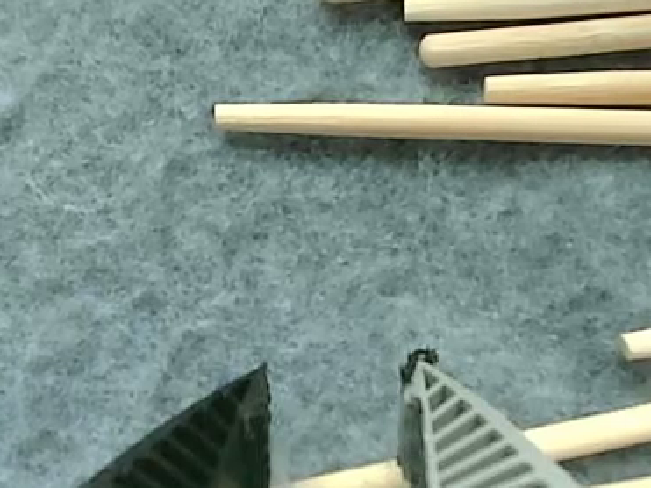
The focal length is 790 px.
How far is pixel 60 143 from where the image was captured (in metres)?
0.14

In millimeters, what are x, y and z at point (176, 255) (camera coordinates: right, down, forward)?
(-26, 2, 137)

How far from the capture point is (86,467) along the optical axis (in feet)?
0.43

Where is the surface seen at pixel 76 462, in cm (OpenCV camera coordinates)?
(-4.2, 3.7, 13.3)

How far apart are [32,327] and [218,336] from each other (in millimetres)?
33

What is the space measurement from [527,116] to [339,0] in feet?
0.12

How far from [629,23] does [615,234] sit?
1.36 inches

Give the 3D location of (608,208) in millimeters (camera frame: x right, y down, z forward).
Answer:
(47, -6, 135)

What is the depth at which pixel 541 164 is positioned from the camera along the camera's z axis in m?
0.14

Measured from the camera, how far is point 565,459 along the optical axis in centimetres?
12.8

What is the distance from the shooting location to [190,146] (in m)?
0.14

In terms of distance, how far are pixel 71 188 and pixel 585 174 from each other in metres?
0.09

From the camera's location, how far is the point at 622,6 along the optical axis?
0.14m

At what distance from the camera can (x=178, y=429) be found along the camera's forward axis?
4.20 inches

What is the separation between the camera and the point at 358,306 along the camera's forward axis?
13.4 centimetres

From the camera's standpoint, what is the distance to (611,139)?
0.13 metres

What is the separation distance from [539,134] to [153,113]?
0.217 feet

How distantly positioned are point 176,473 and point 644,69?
4.00 inches
